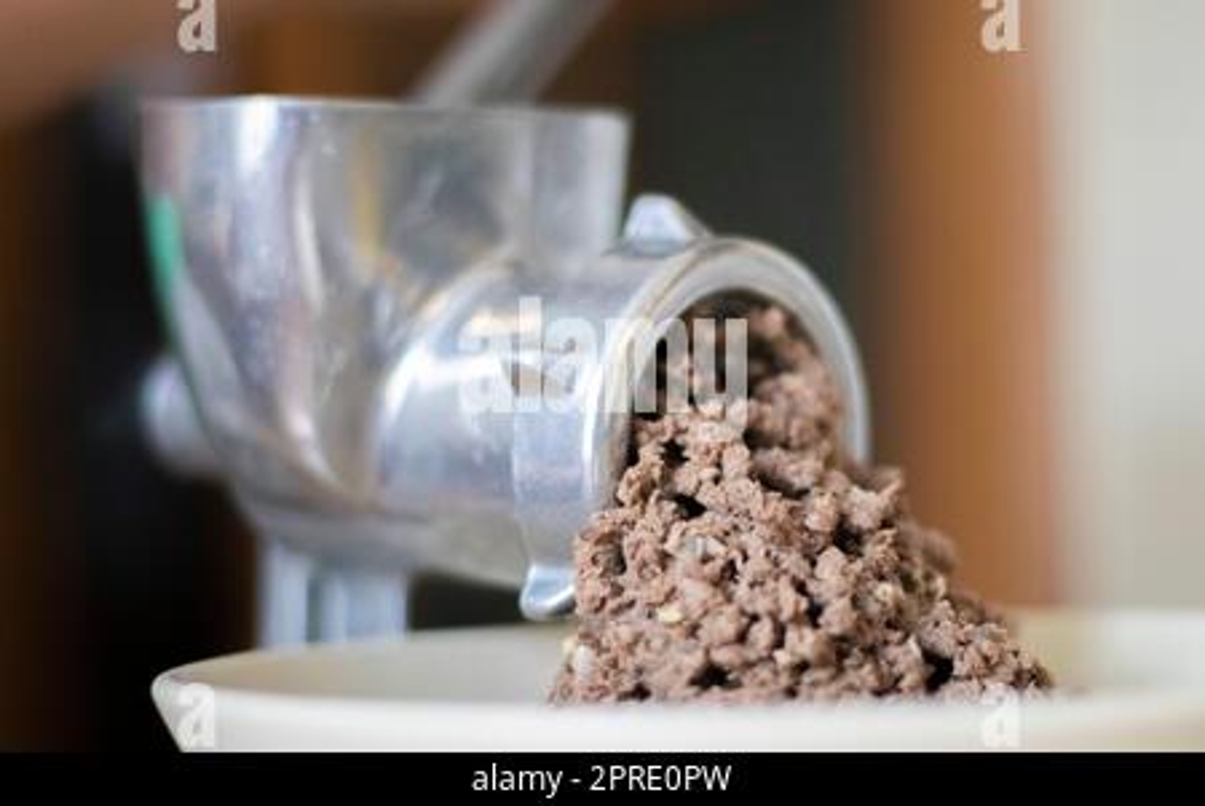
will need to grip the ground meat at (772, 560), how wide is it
9.0 centimetres.
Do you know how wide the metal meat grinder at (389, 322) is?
11.2 centimetres.
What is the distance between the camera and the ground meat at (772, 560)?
56.1 centimetres.
